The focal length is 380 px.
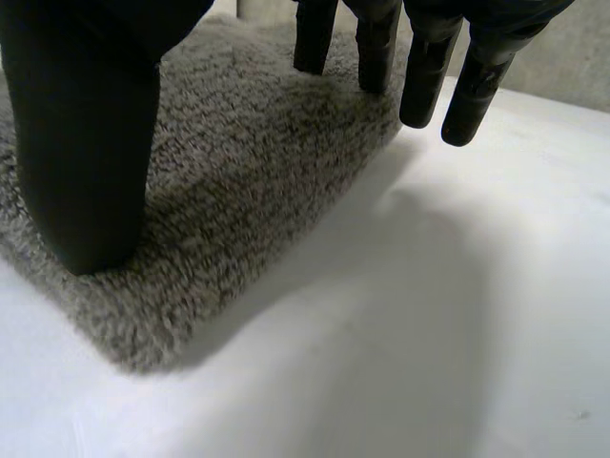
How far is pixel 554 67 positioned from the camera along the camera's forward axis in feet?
1.622

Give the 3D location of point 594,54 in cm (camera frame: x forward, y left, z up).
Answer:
(46.4, -36.5, 21.3)

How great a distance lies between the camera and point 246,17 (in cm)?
83.4

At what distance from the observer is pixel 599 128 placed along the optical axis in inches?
16.78

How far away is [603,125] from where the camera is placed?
0.435 metres

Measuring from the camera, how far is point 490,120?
0.429 metres

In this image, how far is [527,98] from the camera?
504mm

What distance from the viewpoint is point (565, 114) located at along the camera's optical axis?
18.12 inches

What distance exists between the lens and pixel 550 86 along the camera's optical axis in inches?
19.84

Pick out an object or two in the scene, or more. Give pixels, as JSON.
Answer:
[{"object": "towel", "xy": [249, 154]}]
